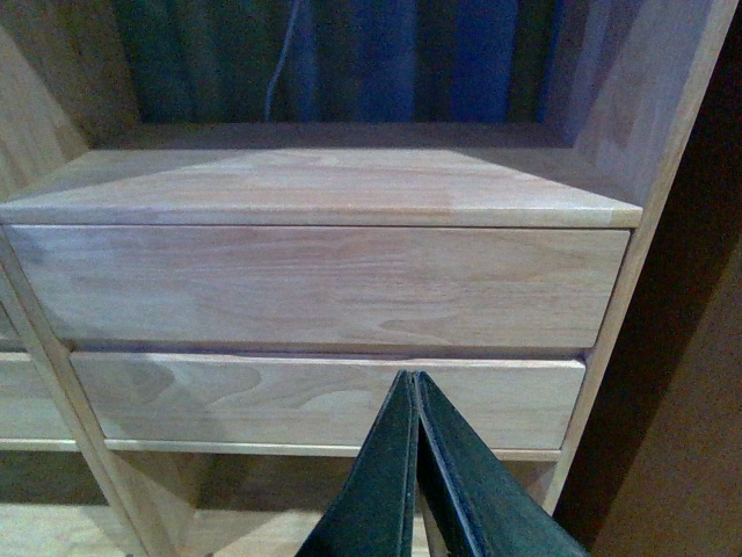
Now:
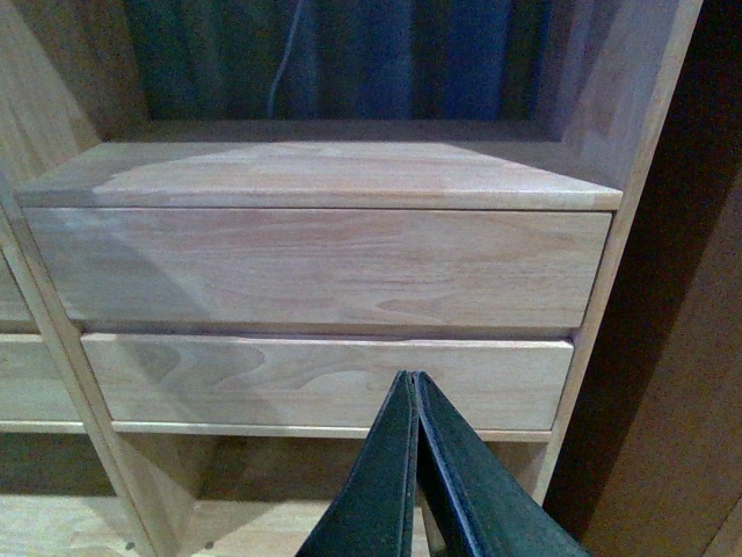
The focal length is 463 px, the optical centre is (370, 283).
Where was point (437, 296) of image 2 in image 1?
[443, 316]
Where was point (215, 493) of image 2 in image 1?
[215, 504]
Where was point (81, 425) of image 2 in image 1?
[73, 443]
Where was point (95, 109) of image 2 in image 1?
[82, 115]
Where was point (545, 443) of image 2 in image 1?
[554, 463]
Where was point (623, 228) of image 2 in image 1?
[641, 246]
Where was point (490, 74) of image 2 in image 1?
[498, 73]
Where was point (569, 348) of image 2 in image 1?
[581, 368]
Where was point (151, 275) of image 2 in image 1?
[141, 294]
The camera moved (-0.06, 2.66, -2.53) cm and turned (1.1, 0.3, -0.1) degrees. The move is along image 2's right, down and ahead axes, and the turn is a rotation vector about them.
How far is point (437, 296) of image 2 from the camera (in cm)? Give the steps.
Match in image 1: (443, 316)
Lens distortion: small
Without the rotation = (443, 316) rotated by (-1.1, -0.3, 0.1) degrees = (441, 325)
Disparity in y = 325 - 296 = 29 px
Pixels from centre = 325 - 283 = 42 px
Depth = (focal length * move down - pixels from centre * move ahead) / disparity = (463 * 2.66 - 42 * (-2.53)) / 29 = (1231.58 - (-106.26)) / 29 = 1337.84 / 29 = 46.1 cm
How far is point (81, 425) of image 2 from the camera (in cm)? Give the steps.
Match in image 1: (73, 443)
Lens distortion: small
Without the rotation = (73, 443) rotated by (-1.1, -0.3, 0.1) degrees = (67, 453)
Disparity in y = 453 - 425 = 28 px
Pixels from centre = 453 - 283 = 170 px
Depth = (focal length * move down - pixels from centre * move ahead) / disparity = (463 * 2.66 - 170 * (-2.53)) / 28 = (1231.58 - (-430.1)) / 28 = 1661.68 / 28 = 59.3 cm
